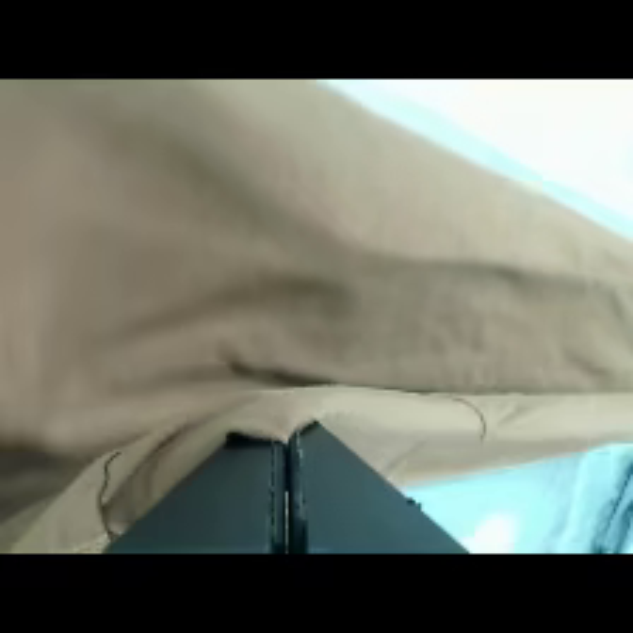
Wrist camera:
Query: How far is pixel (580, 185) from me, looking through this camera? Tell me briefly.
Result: Looks like 432 millimetres.
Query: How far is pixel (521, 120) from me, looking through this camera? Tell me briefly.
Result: Looks like 370 millimetres.
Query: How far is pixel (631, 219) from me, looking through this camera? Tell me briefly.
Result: Looks like 490 millimetres.
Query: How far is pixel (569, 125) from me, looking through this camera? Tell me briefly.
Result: Looks like 403 millimetres.
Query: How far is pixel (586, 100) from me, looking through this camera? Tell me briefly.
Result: Looks like 405 millimetres.
